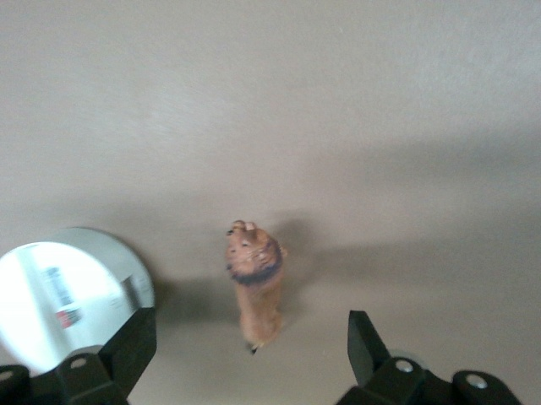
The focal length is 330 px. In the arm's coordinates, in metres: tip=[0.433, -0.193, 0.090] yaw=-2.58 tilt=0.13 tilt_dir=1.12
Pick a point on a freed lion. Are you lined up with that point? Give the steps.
Freed lion: pixel (254, 283)
Spot straight below the gripper: (265, 291)
Error right in the image ≈ -0.006 m
Error up in the image ≈ 0.010 m
Image right, in the arm's axes = (cos(yaw), sin(yaw)) = (cos(-2.58), sin(-2.58)) = (-0.846, -0.533)
Image up, in the arm's axes = (-sin(yaw), cos(yaw)) = (0.533, -0.846)
Move = error right × image right + error up × image up = -0.006 × (-0.846, -0.533) + 0.010 × (0.533, -0.846) = (0.010, -0.005) m
New position = tip + move = (0.433, -0.193) + (0.010, -0.005) = (0.443, -0.198) m
Length of the move = √(0.010² + (-0.005)²) = 0.011 m
Lined up (within 0.02 m)? 0.011 < 0.02, so yes
